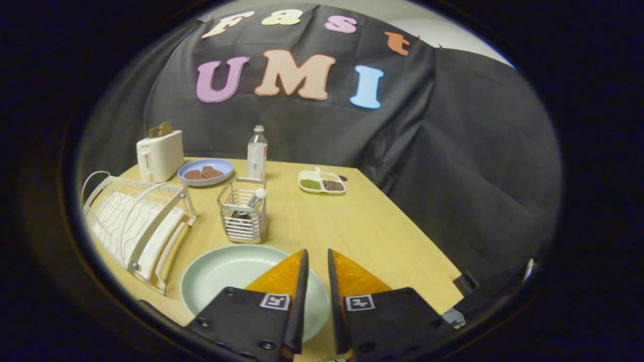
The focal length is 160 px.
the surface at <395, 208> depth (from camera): 0.500 m
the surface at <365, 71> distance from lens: 0.634 m
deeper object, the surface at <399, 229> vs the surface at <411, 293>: The surface at <399, 229>
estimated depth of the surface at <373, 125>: 0.771 m
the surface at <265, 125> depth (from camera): 0.695 m
